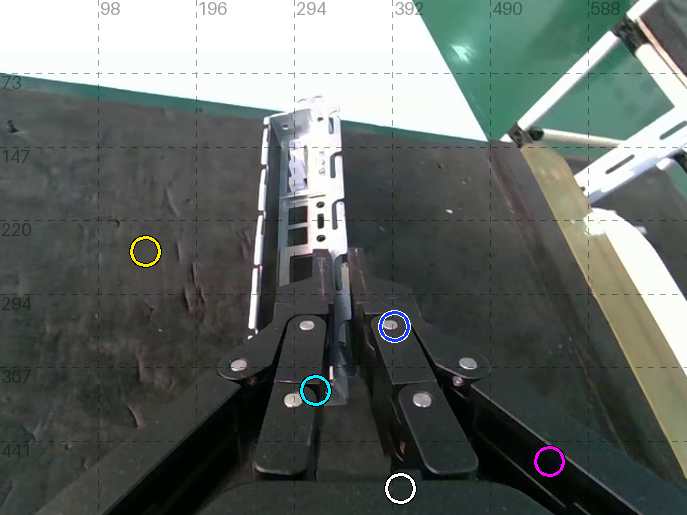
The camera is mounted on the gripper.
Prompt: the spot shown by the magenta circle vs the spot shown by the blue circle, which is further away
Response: spot shown by the blue circle

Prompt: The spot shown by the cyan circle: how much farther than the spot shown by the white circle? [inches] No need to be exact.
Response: 1

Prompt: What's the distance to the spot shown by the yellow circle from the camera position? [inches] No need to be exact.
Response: 7

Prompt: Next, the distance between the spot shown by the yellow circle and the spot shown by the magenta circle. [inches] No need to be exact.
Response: 6

